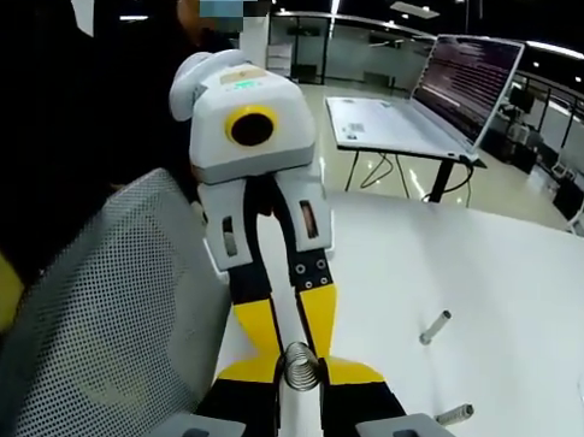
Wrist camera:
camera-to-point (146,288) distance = 203 millimetres.
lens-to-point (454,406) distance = 180 millimetres.
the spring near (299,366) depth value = 101 millimetres.
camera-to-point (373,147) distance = 381 millimetres.
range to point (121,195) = 194 millimetres.
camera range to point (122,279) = 181 millimetres.
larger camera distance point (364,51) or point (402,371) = Point (364,51).
